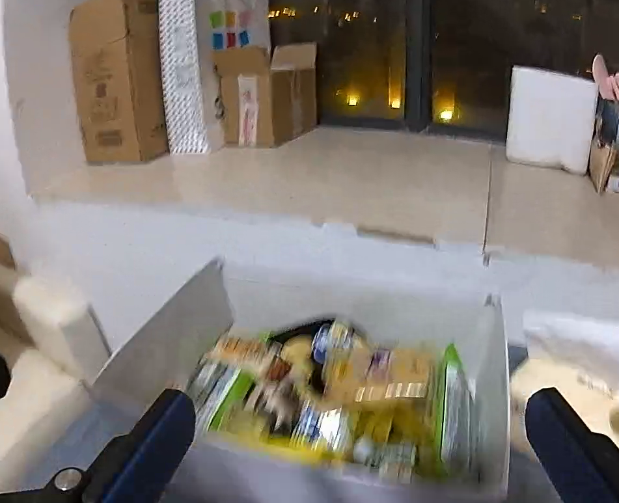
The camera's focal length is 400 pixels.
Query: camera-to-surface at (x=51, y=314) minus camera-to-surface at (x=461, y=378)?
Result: 45.0 centimeters.
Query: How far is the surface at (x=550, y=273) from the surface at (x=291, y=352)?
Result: 27.5 centimeters.
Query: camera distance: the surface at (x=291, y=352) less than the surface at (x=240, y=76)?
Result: Yes.
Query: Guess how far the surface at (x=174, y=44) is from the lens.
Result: 71.5 centimeters.
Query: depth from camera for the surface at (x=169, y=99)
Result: 77.9 centimeters.
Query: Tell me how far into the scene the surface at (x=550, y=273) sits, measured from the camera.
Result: 36.2 centimeters.
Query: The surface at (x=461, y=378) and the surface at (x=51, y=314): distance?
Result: 83.6 centimeters.
